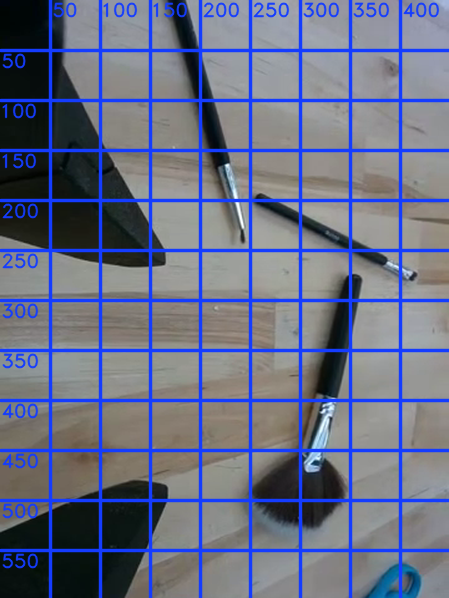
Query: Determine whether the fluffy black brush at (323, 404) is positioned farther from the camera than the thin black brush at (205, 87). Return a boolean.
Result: true
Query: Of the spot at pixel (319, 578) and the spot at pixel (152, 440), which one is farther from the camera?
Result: spot at pixel (319, 578)
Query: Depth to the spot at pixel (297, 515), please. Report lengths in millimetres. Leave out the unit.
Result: 208
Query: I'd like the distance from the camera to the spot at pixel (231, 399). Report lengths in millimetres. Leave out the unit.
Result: 197
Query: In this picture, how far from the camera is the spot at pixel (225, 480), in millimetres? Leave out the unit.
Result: 198
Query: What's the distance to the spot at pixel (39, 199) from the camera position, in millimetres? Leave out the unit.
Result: 69
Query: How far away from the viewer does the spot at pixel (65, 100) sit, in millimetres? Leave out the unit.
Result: 61
